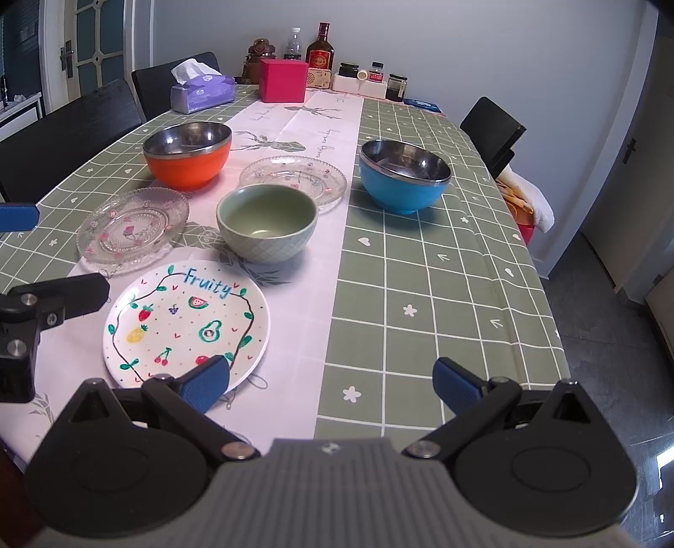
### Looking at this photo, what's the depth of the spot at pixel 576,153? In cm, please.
101.6 centimetres

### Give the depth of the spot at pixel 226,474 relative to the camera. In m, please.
0.047 metres

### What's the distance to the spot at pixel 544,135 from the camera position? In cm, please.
101.1 centimetres

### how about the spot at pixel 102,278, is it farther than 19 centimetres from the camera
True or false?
False

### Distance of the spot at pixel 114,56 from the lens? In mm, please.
1020 millimetres

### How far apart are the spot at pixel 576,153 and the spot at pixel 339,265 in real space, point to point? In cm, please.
141.3 centimetres

